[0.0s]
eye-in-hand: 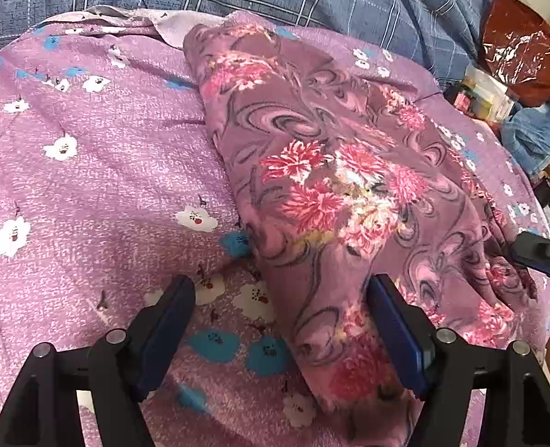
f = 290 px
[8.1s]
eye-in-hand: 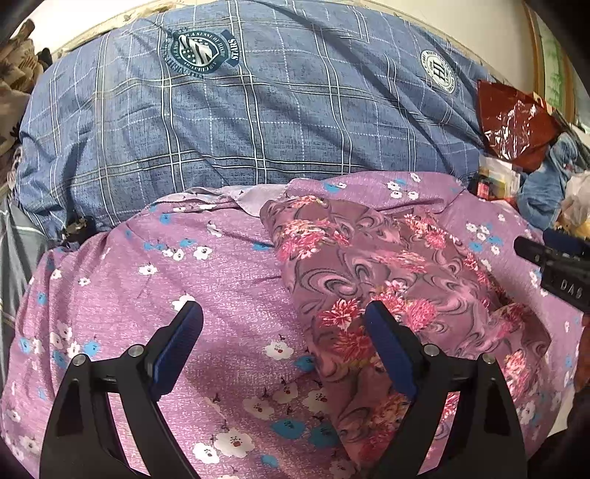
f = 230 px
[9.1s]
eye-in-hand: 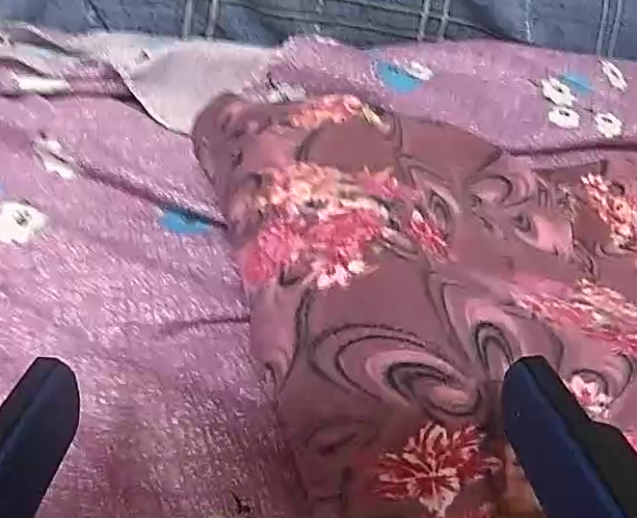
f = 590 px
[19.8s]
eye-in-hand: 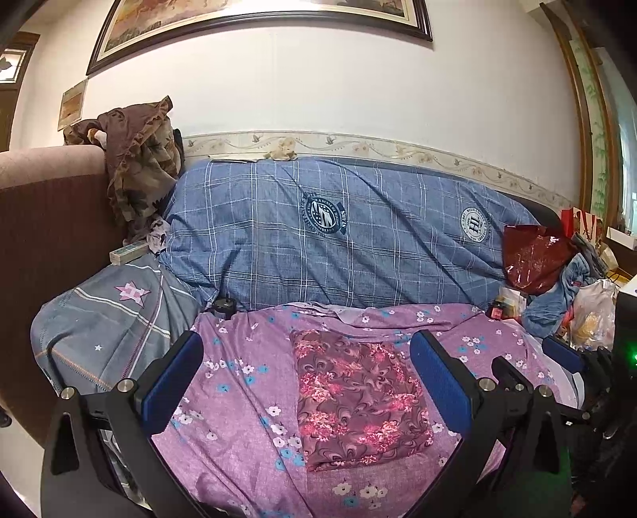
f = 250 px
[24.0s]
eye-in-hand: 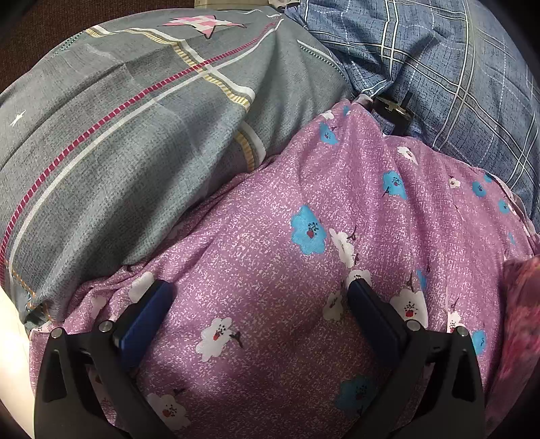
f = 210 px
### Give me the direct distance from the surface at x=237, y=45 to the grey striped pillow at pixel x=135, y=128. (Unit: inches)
5.4

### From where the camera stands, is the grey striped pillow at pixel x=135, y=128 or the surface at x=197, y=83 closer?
grey striped pillow at pixel x=135, y=128

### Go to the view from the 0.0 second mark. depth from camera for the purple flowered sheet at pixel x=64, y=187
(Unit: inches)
4.7

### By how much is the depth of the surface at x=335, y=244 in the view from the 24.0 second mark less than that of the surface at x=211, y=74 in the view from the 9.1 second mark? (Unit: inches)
6.6

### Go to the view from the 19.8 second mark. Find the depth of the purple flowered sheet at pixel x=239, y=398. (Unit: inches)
14.8

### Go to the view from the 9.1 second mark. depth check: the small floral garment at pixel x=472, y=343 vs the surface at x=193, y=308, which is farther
surface at x=193, y=308

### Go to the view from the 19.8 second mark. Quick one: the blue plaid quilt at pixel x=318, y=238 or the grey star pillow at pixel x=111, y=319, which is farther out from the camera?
blue plaid quilt

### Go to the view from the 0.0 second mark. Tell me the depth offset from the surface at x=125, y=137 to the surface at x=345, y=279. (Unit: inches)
-1.8

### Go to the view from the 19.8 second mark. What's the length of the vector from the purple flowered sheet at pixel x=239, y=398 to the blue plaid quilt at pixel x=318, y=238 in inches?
18.5

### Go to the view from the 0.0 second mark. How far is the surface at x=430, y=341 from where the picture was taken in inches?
2.7

